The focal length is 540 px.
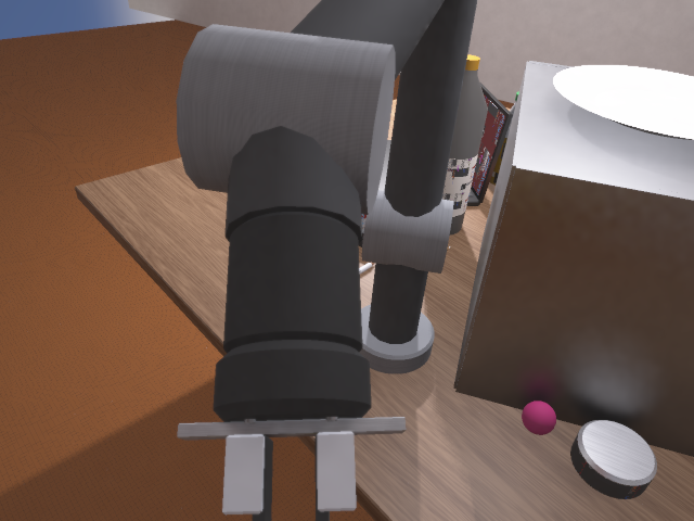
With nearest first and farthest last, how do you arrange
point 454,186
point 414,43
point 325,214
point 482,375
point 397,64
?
point 325,214 → point 397,64 → point 414,43 → point 482,375 → point 454,186

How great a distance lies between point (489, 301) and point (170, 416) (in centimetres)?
109.1

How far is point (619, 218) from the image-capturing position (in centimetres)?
51.5

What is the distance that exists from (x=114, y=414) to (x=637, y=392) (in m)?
1.26

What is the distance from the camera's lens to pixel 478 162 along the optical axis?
110.9 cm

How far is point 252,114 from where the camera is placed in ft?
0.84

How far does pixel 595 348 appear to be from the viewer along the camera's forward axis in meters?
0.60

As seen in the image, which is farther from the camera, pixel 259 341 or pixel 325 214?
pixel 325 214

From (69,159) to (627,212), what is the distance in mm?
2620

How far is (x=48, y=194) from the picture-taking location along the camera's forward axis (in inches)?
90.04

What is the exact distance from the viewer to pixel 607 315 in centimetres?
57.7

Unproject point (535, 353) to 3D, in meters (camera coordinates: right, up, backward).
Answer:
(0.220, -0.109, -0.634)

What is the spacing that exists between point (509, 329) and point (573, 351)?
7.4 cm

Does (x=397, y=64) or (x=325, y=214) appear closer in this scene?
(x=325, y=214)

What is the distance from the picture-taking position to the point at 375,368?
721 mm

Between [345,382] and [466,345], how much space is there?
47.5 cm

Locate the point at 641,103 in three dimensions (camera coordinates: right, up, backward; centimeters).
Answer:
(37.1, 19.8, -68.3)

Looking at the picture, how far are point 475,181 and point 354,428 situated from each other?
957 millimetres

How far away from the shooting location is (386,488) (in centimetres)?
59.1

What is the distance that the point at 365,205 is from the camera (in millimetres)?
277

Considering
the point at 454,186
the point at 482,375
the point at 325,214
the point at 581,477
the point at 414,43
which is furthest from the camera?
the point at 454,186

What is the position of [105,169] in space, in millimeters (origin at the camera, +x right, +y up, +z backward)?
(-1112, 417, -2494)
